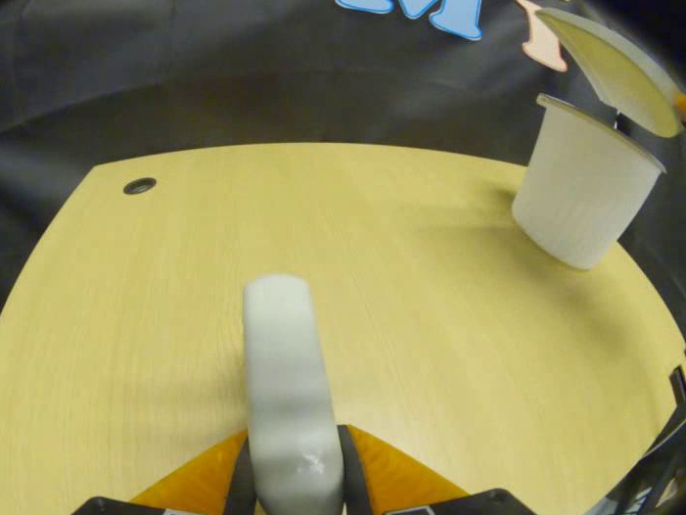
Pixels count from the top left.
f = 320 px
range to the spot at (x=189, y=121): 21 in
range to the spot at (x=399, y=220): 17 in
range to the spot at (x=372, y=120): 24 in
range to the spot at (x=58, y=125): 16 in
range to the spot at (x=153, y=388): 8 in
range to the spot at (x=73, y=444): 5 in
the spot at (x=312, y=443) distance from lens: 4 in
